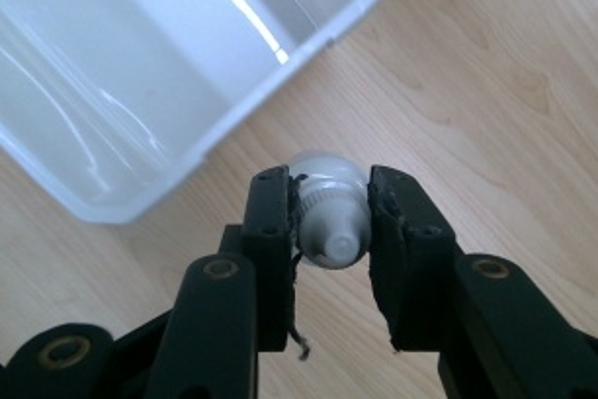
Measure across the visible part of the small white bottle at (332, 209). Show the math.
Real size: about 1.6 cm
Edges: (299, 212), (367, 206)
Size in the image = sqrt((367 - 299)^2 + (212 - 206)^2) = 68 px
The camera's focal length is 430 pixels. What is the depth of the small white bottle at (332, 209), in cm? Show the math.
Depth = focal length * real size / size in the image = 430 * 1.6 / 68 = 10.1 cm
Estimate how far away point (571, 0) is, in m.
0.311
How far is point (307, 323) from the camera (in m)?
0.306
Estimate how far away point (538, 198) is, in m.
0.316
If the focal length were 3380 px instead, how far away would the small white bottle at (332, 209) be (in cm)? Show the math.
Depth = focal length * real size / size in the image = 3380 * 1.6 / 68 = 79.5 cm
